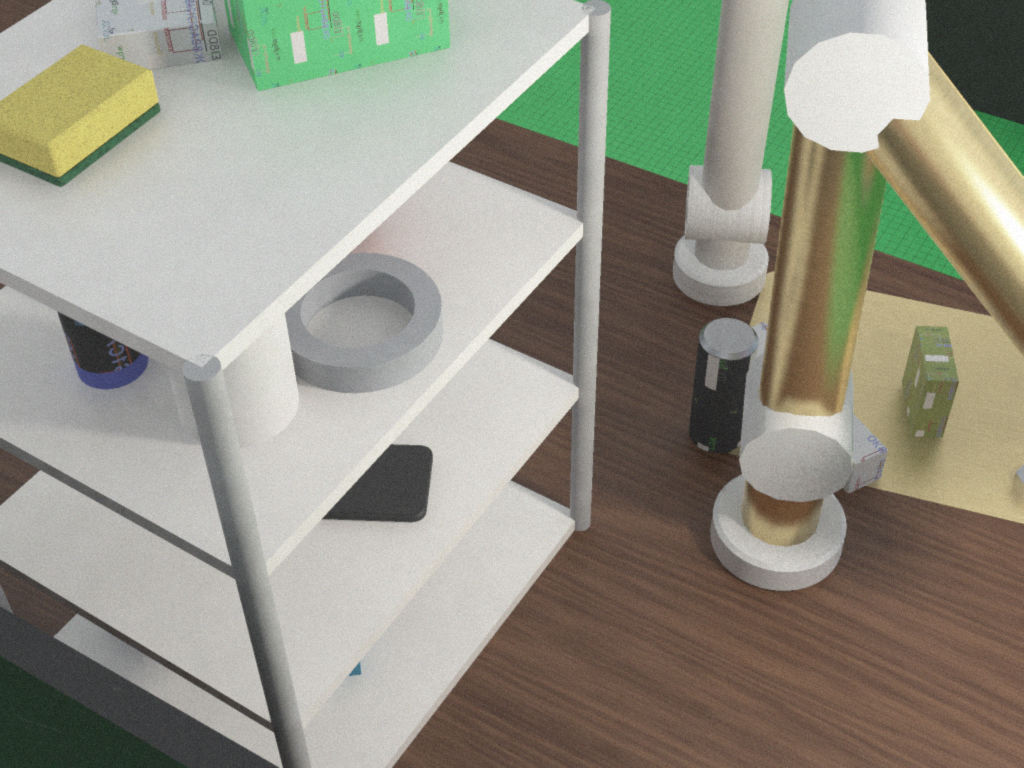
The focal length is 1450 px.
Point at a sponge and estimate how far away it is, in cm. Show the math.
Location: (74, 114)
Endpoints: (42, 72), (104, 154)
Span in pixels = √((104 - 42)² + (154 - 72)²) = 103 px
True span ≈ 6.2 cm
Depth = focal length × true span / span in pixels = 1450 × 6.2 / 103 = 87.3 cm
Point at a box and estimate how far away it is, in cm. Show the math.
Location: (930, 381)
Endpoints: (930, 326), (930, 436)
Span in pixels = 436 - 326 = 110 px
True span ≈ 10.5 cm
Depth = focal length × true span / span in pixels = 1450 × 10.5 / 110 = 138.4 cm
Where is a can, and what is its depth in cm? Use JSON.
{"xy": [721, 384], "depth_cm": 130.5}
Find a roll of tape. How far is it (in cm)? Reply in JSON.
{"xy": [377, 358], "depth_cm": 93.0}
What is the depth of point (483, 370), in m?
1.198
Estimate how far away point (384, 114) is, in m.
0.861
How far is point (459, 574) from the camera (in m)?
1.268
